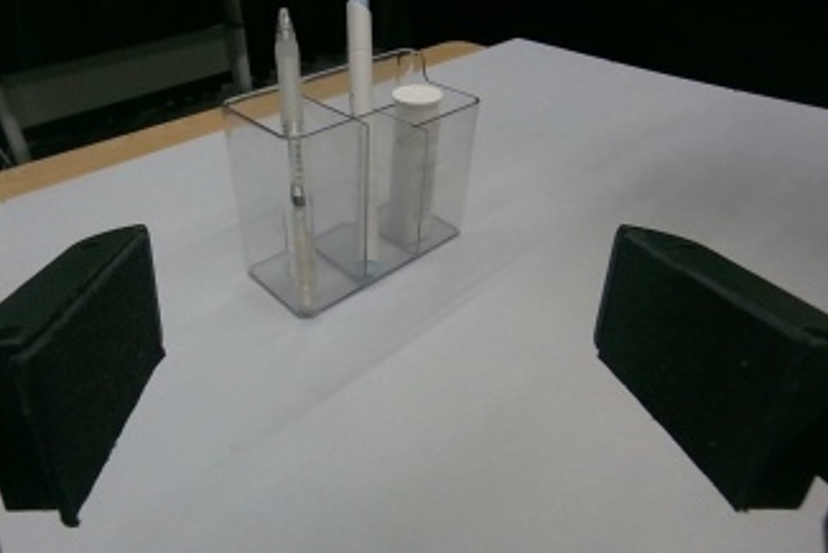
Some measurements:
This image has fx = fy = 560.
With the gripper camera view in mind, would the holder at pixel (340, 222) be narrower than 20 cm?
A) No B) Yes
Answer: B)
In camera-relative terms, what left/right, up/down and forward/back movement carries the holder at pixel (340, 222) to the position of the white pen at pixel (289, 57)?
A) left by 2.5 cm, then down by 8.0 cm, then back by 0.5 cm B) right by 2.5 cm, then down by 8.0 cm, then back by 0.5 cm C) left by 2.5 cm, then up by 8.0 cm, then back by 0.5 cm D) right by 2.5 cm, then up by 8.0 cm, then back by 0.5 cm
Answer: C)
